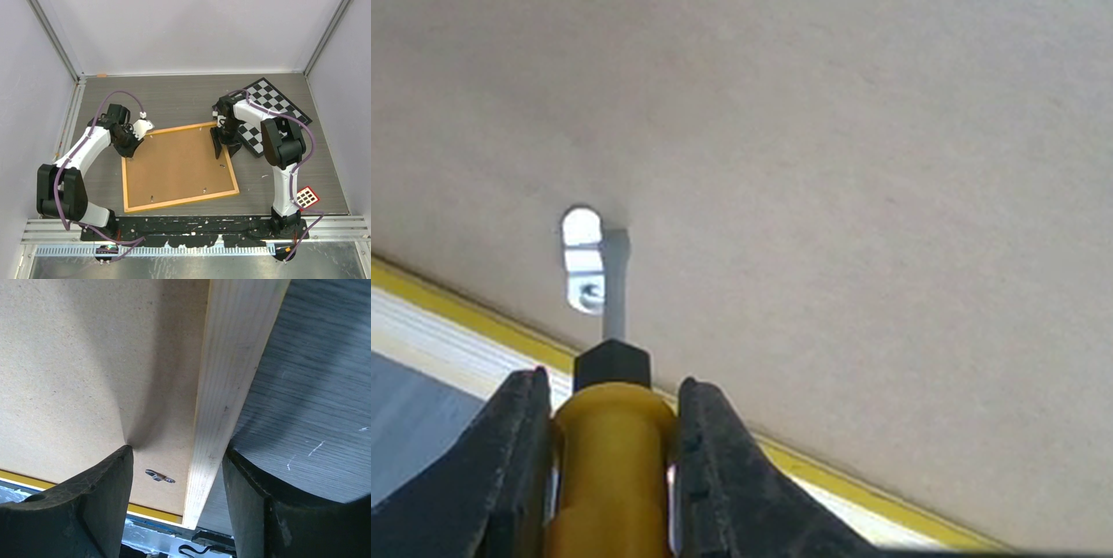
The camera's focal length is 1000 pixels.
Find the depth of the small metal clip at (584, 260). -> 8.0 in.
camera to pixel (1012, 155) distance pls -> 7.8 in.
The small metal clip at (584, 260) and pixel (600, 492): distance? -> 3.8 in.
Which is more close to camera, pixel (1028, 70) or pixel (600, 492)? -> Pixel (600, 492).
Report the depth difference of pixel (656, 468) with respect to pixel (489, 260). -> -3.2 in.
